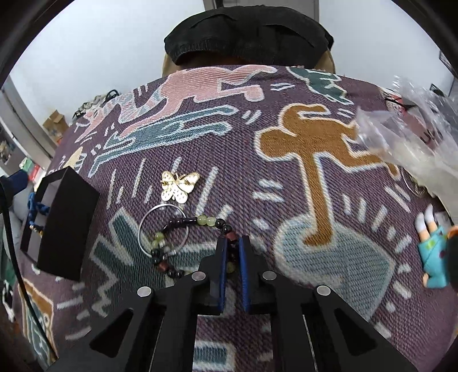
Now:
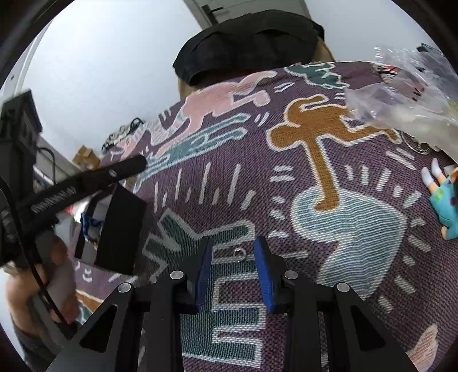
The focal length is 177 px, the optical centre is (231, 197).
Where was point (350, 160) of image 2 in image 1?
[348, 189]
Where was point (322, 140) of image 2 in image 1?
[320, 159]
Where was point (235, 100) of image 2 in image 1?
[223, 89]
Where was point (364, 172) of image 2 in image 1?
[362, 207]
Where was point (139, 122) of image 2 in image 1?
[115, 94]
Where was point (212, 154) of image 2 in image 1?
[185, 146]
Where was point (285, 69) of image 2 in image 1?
[287, 68]
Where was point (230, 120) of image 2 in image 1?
[212, 110]
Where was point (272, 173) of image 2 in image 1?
[257, 188]
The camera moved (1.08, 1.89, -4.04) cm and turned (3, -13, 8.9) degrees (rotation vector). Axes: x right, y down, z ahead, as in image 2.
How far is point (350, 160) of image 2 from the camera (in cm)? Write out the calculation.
Same point in image 1: (348, 189)
Lens distortion: too large to triangulate
Depth by eye ≈ 15.1 cm
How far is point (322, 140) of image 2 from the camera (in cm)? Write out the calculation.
Same point in image 1: (320, 159)
Lens distortion: too large to triangulate
Depth by eye ≈ 17.6 cm
